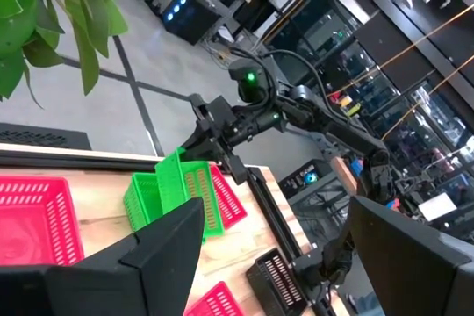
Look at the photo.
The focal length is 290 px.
Operator: On which side should I place a label so it stays clear of the red basket at (22,223), right or left?
Robot: Right
Operator: With the camera turning leftward, would whatever is at the centre of the current view leave the shot earlier or later than the red basket at (22,223)?
Robot: Earlier
